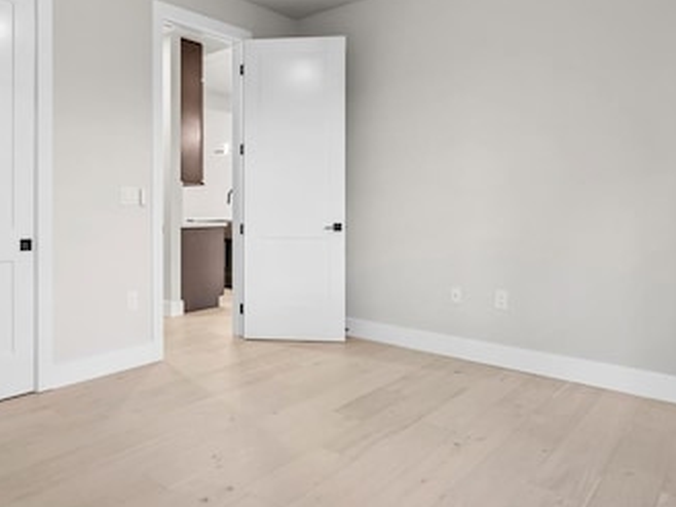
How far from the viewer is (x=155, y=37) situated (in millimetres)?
3408

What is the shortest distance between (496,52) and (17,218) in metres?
3.24

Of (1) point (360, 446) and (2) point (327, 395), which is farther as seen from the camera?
(2) point (327, 395)

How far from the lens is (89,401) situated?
9.45ft

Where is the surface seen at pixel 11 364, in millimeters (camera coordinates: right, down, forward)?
(-1794, 620, 2818)

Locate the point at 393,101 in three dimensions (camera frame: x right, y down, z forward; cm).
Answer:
(40, -119, 436)

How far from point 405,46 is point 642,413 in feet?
9.01

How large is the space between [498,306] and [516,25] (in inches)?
73.2

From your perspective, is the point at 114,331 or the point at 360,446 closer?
the point at 360,446

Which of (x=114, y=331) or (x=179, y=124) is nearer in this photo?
(x=114, y=331)

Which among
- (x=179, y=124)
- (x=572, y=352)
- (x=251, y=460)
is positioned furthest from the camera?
(x=179, y=124)

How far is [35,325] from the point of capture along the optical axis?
2.91 m

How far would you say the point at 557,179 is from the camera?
3757 millimetres

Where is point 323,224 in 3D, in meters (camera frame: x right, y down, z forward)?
(-0.14, -0.24, 4.40)

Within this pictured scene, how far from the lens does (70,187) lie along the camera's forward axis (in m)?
3.03

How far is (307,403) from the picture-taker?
122 inches

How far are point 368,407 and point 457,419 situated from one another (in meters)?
0.43

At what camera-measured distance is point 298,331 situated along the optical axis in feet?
14.6

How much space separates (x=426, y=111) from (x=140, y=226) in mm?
2248

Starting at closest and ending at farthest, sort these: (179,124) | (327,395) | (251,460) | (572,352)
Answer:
1. (251,460)
2. (327,395)
3. (572,352)
4. (179,124)

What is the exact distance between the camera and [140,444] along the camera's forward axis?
2439mm

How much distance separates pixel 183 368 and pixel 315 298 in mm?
1269

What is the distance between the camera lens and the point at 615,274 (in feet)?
11.9
